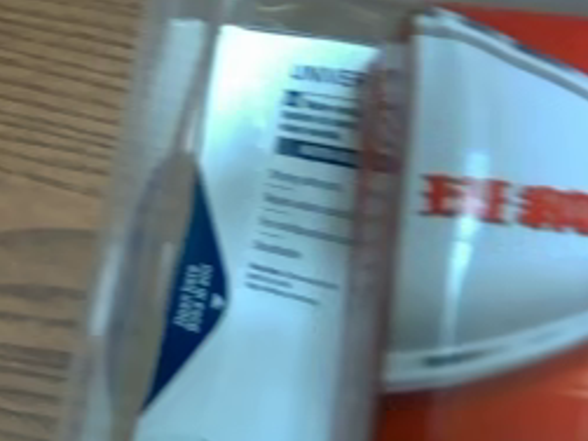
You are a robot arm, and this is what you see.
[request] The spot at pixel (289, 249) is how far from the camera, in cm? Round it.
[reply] Looks like 14 cm.
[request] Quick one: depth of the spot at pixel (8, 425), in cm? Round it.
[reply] I'd say 22 cm.
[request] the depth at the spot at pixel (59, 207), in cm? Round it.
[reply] Around 22 cm.
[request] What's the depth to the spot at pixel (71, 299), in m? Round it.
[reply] The camera is 0.22 m from the spot at pixel (71, 299).
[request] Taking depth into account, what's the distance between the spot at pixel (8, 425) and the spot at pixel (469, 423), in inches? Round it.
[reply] 7 in or so.
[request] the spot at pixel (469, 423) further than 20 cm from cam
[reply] no
